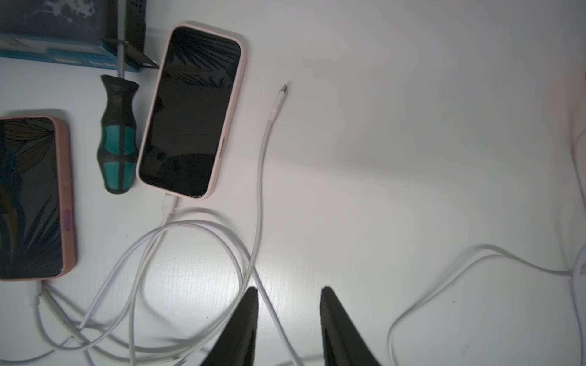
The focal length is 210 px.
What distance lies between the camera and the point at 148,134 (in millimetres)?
198

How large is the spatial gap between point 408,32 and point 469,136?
0.376 ft

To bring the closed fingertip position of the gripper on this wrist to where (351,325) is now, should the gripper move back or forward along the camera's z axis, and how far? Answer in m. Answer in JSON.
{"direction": "back", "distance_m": 0.024}

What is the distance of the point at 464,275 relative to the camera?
8.22 inches

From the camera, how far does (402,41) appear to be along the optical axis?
0.205 metres

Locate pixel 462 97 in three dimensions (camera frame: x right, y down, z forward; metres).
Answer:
(0.174, -0.077, 0.204)

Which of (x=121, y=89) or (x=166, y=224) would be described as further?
(x=166, y=224)

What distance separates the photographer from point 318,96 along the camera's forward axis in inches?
8.14

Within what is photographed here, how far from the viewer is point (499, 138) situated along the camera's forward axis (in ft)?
0.672

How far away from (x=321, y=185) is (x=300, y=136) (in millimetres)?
50

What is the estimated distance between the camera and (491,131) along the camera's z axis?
20.5cm

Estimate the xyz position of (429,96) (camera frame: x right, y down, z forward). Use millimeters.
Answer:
(141, -77, 205)

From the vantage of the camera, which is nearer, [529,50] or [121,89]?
[121,89]

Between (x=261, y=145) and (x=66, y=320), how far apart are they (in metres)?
0.263

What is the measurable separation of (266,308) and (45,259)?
0.220m

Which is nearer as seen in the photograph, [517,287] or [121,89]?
[121,89]

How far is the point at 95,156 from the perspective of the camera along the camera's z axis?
0.210m

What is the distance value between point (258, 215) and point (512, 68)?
286 mm

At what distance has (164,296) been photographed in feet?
0.697

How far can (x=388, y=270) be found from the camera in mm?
209

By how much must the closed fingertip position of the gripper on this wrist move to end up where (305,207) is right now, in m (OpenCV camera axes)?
(0.017, -0.025, 0.114)

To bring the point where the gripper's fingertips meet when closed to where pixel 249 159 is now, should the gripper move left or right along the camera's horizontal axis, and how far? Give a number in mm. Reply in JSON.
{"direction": "left", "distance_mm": 40}

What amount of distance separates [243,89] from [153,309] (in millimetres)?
231

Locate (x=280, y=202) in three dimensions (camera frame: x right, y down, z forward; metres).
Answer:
(-0.008, 0.021, 0.209)

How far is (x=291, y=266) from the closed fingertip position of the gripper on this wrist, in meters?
0.119
